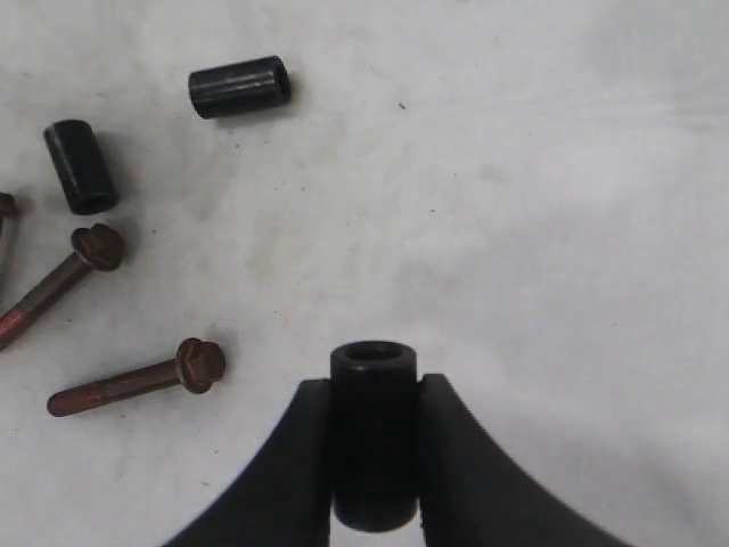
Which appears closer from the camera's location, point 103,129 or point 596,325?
point 596,325

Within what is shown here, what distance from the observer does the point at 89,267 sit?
21.6 cm

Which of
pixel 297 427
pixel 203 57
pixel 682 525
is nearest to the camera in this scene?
pixel 297 427

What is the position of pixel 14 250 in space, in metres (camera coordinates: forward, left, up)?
(0.229, 0.143, 0.000)

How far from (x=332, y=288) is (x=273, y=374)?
1.49 inches

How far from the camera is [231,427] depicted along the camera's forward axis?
0.206 metres

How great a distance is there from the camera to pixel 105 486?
21.4 centimetres

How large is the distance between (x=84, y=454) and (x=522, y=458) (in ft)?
0.533

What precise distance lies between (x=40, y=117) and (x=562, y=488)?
24.1 centimetres

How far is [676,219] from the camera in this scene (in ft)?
0.598

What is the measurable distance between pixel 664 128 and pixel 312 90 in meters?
0.121

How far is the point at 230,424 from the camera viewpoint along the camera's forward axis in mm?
207

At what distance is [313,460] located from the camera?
8.5 centimetres

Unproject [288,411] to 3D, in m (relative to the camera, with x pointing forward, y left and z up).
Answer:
(0.103, 0.015, -0.030)

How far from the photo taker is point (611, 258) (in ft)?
0.608

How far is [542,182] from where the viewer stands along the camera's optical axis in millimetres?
191

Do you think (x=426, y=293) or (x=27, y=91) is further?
(x=27, y=91)

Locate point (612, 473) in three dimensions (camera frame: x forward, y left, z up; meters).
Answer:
(0.181, -0.078, -0.072)

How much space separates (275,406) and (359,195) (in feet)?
0.270

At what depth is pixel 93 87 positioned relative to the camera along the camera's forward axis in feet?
0.743

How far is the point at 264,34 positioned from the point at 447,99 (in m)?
0.074

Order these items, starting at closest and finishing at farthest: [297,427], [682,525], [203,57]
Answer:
[297,427], [682,525], [203,57]
